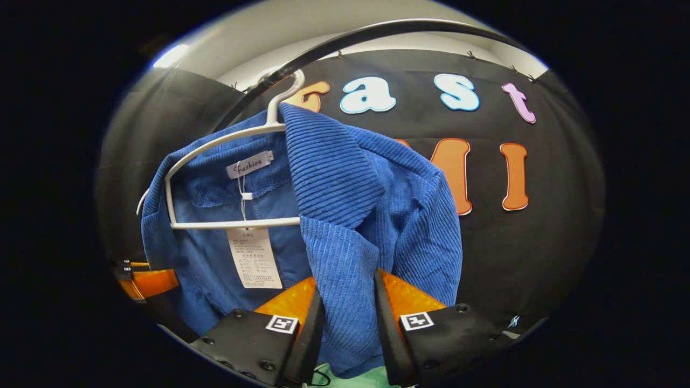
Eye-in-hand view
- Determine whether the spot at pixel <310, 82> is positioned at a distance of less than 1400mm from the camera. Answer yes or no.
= Yes
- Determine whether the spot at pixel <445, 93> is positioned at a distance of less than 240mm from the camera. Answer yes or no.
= No
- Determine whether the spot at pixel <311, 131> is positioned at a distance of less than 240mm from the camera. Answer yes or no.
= Yes
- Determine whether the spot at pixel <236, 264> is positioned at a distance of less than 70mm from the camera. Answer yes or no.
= No
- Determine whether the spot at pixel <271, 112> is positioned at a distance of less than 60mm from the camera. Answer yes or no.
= No
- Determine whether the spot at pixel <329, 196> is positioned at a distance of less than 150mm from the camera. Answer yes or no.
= Yes
